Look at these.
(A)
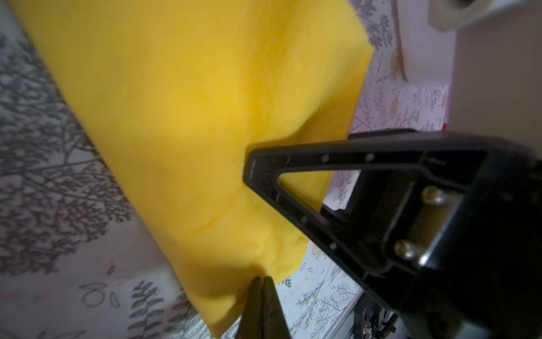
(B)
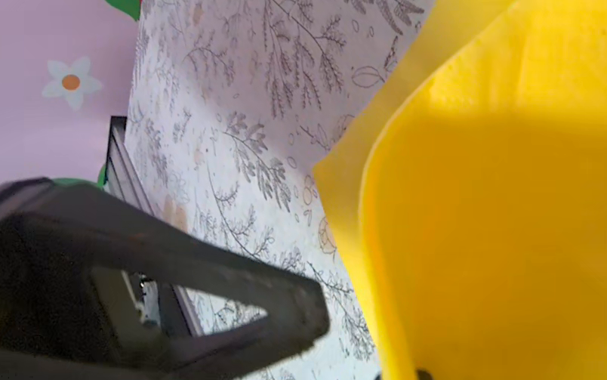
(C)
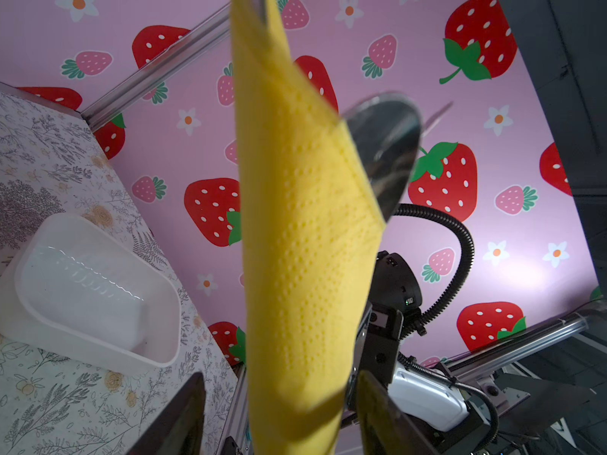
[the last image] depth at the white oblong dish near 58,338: 25.8 centimetres
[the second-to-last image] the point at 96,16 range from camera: 64.7 centimetres
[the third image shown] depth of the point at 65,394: 27.6 centimetres
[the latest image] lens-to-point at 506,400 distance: 66.7 centimetres
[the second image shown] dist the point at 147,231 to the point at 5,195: 5.2 centimetres
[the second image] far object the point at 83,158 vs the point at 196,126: The point at 83,158
